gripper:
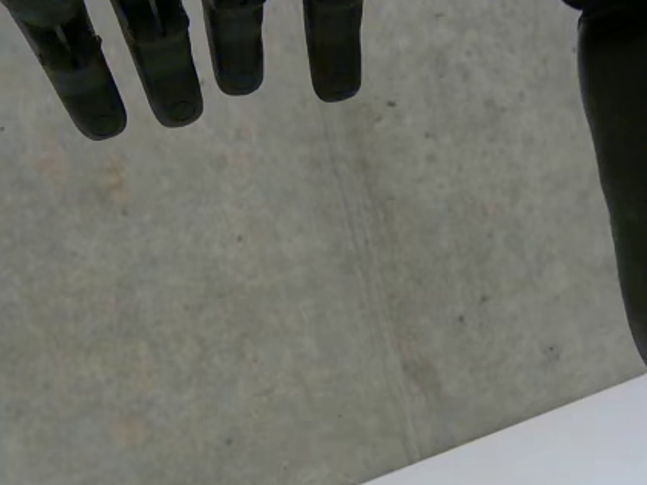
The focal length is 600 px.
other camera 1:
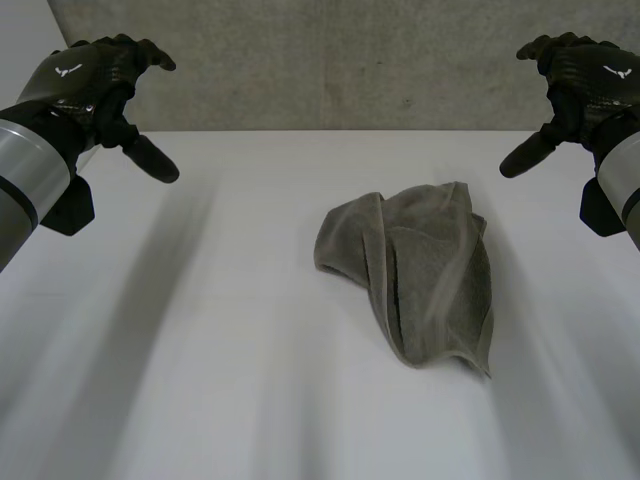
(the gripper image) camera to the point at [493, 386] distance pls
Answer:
The depth is 74 cm.
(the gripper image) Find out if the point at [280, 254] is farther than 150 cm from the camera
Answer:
No.
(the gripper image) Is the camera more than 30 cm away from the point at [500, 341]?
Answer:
Yes.
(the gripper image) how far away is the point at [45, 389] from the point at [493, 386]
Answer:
Around 52 cm.
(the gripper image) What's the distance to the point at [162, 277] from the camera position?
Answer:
65 cm, roughly.
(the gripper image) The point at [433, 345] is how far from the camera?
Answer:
72 cm or so.
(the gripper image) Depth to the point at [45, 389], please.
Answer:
Depth: 63 cm.
